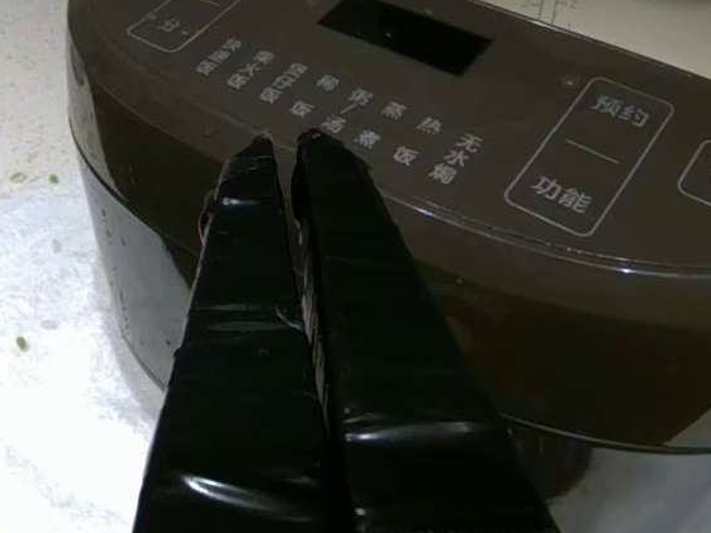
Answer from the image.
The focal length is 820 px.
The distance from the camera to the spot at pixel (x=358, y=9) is 8.4 in.
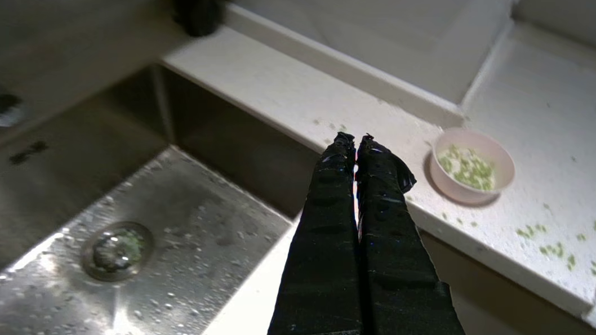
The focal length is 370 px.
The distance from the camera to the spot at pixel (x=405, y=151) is 22.4 in.
